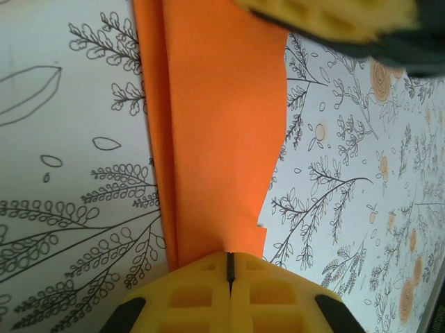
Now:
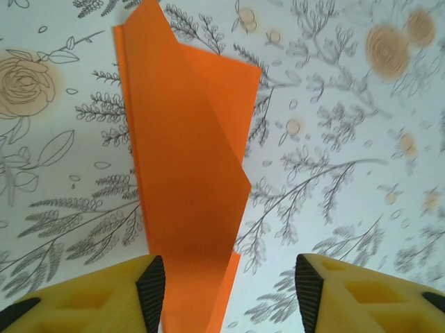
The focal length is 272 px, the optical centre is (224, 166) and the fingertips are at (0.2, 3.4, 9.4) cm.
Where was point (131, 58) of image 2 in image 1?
out of view
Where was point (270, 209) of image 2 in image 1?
[295, 226]
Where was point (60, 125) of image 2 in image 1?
[32, 53]
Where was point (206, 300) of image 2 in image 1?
out of view
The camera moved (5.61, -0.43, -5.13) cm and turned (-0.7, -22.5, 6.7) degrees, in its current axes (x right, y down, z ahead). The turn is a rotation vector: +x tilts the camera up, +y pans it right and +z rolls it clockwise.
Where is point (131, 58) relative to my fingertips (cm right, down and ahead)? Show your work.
Same point in image 1: out of view, so can't triangulate
Depth: about 12.7 cm
Right of the camera = (x - centre x) * depth / focal length = (131 - 224) * 12.7 / 272 = -4.3 cm
Down from the camera = (y - centre y) * depth / focal length = (58 - 166) * 12.7 / 272 = -5.0 cm
From the fingertips = (right, down, depth) - fingertips = (-4.3, -5.0, 12.7) - (0.2, 3.4, 9.4) = (-4.5, -8.4, 3.3) cm
Between the fingers? no
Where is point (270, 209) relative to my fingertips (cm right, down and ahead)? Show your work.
Same point in image 1: (295, 226)
Lens distortion: small
Corrected for the turn = (295, 226) rotated by (0.7, 22.5, -6.7) degrees = (438, 217)
Disparity in x = 438 - 270 = 168 px
Pixels from centre = 438 - 224 = 214 px
Depth = (focal length * move right - pixels from centre * move ahead) / disparity = (272 * 5.61 - 214 * (-5.13)) / 168 = (1525.92 - (-1097.82)) / 168 = 2623.74 / 168 = 15.6 cm
Right of the camera = (x - centre x) * depth / focal length = (270 - 224) * 15.6 / 272 = 2.6 cm
Down from the camera = (y - centre y) * depth / focal length = (209 - 166) * 15.6 / 272 = 2.5 cm
From the fingertips = (right, down, depth) - fingertips = (2.6, 2.5, 15.6) - (0.2, 3.4, 9.4) = (2.4, -0.9, 6.2) cm
Between the fingers? no
